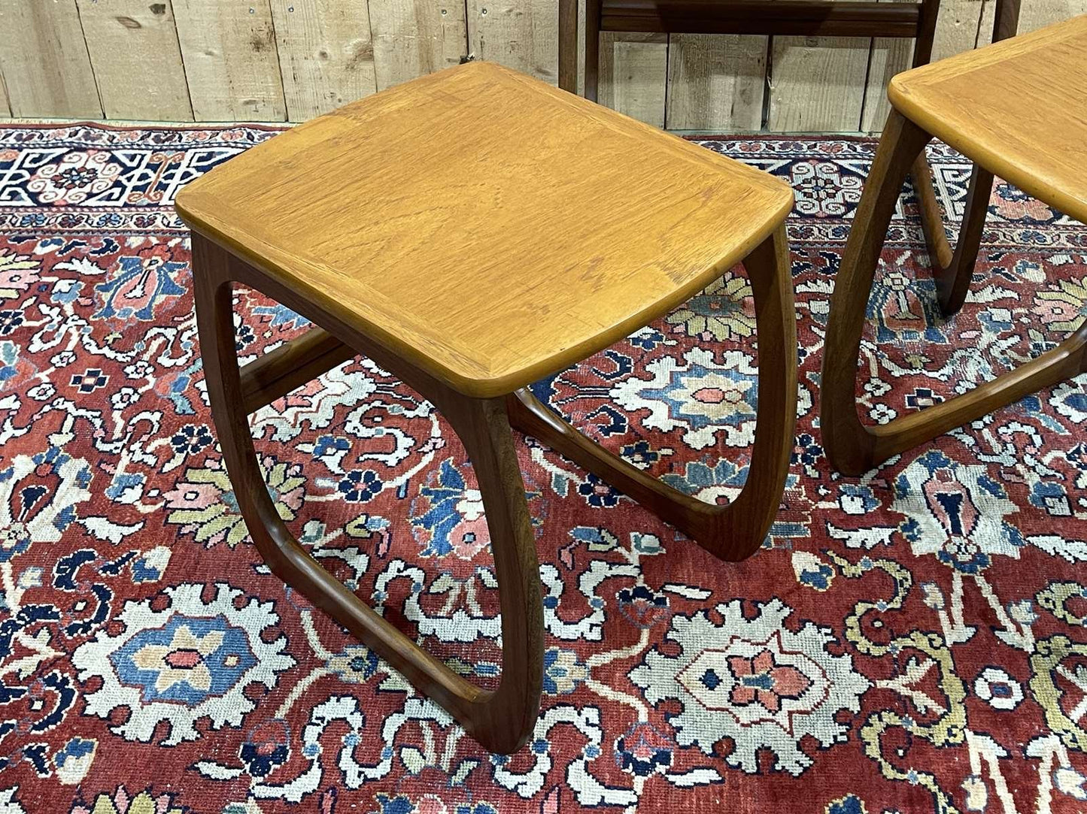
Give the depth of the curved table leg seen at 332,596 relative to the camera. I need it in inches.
66.8 in.

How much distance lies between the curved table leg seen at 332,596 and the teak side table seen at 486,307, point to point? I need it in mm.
437 mm.

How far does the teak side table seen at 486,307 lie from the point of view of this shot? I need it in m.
1.392 m.

